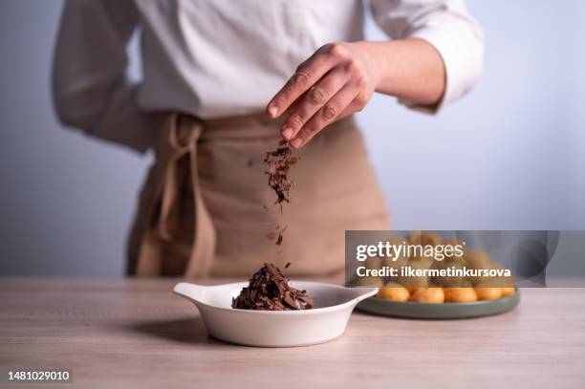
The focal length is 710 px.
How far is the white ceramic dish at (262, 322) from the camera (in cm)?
91.3
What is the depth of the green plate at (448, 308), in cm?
107.6
